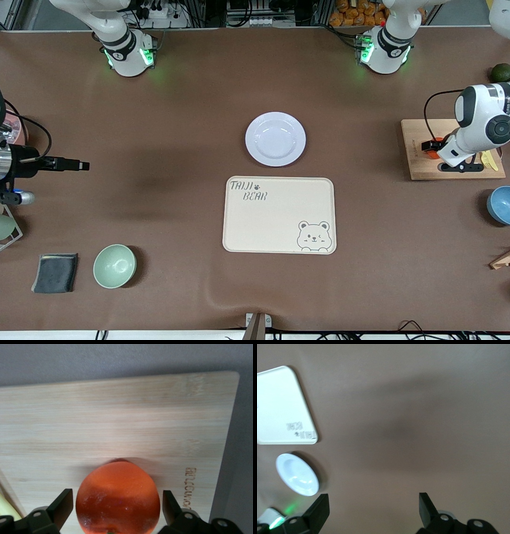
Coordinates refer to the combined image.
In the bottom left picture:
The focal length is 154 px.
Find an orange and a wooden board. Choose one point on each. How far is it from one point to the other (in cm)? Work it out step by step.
Orange: at (118, 496), depth ≈ 11.7 cm
Wooden board: at (119, 415), depth ≈ 13.9 cm
Offset across the image ≈ 6.5 cm
Depth offset = 13.9 - 11.7 = 2.2 cm
Distance = √(offset across the image² + depth offset²) = √(6.5² + 2.2²) = 6.9 cm
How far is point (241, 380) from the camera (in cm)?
12.5
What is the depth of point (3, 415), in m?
0.155
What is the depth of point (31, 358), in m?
0.139
